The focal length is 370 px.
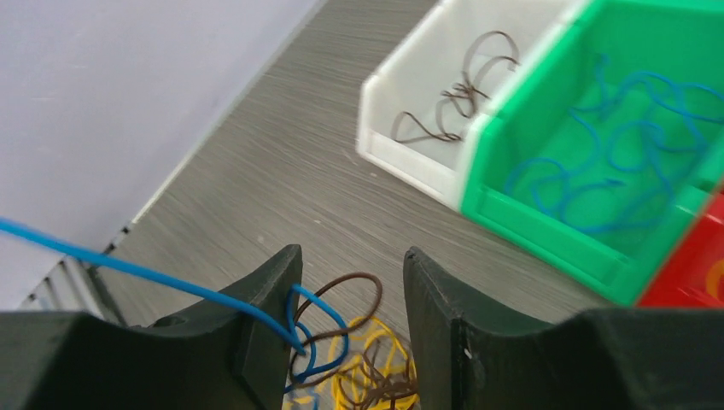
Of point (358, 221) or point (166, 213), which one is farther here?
point (166, 213)

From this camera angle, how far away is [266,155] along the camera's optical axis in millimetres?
461

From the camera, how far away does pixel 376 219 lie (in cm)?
34.4

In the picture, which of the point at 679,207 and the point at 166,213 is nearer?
the point at 679,207

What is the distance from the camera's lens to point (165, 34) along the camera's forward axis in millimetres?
532

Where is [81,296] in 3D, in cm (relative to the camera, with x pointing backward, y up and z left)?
(-48.2, -11.5, 36.4)

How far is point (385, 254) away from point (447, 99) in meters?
0.166

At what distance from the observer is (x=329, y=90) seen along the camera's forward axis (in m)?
0.470

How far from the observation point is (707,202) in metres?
0.171

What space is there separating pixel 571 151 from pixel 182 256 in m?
0.418

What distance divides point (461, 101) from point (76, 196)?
1.785ft

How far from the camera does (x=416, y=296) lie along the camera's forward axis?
0.112 metres

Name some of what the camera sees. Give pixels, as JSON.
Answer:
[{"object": "blue cable", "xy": [128, 266]}]

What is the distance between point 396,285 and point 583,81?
22.2 centimetres

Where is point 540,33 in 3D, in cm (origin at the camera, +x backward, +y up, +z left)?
(-30.5, 14.7, -15.2)

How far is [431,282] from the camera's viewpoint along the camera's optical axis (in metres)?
0.101

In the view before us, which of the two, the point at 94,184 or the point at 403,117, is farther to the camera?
the point at 94,184

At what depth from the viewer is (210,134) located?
0.545 m
